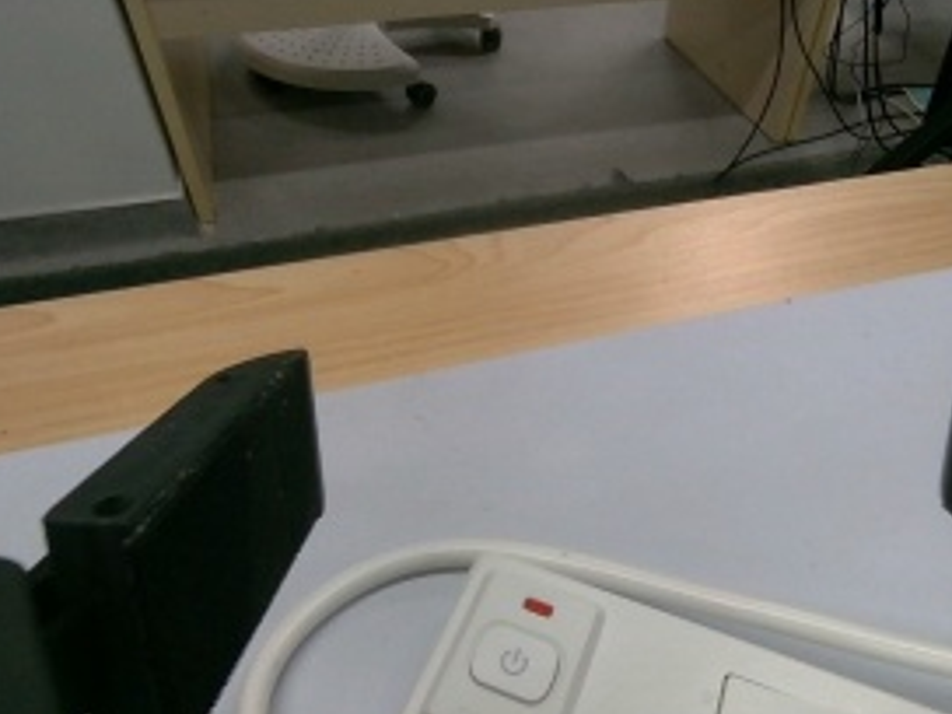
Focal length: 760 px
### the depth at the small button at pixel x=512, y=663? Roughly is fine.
Looks like 6 inches.

